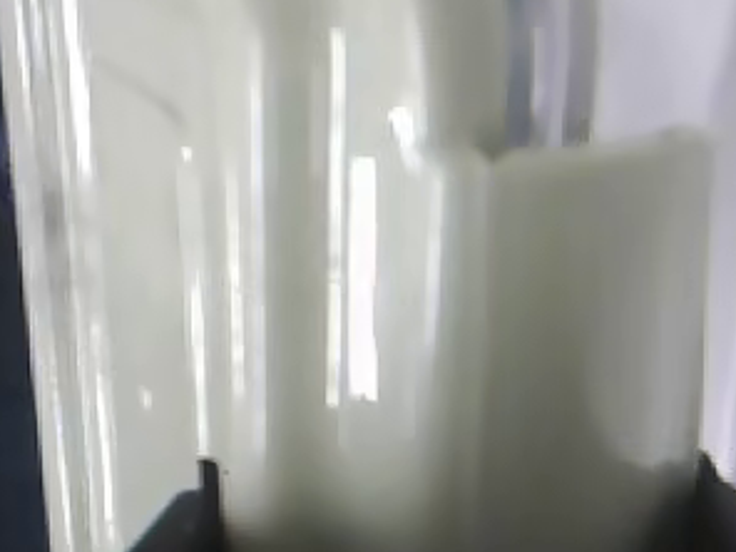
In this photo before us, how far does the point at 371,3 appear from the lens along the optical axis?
8.5 cm

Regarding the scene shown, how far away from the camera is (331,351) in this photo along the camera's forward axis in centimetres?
9.2

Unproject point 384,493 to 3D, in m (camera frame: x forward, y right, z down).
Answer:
(0.091, 0.001, 0.016)

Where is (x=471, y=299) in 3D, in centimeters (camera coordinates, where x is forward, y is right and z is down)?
(8.4, 0.7, 0.2)

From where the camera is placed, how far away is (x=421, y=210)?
0.08 meters

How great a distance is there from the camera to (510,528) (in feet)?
0.30

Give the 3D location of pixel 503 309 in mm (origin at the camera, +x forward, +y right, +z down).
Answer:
(84, 9, 2)

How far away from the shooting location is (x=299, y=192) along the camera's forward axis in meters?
0.09

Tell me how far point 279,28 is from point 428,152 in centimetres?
1.7

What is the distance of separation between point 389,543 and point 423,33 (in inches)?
1.50

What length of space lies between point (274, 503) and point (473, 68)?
1.53 inches

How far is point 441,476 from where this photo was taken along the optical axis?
8.9cm

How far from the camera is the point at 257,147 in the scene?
0.304 ft

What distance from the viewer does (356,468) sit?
92 mm

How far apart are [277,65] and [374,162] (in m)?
0.01

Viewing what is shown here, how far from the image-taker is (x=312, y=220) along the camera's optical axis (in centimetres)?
9.2
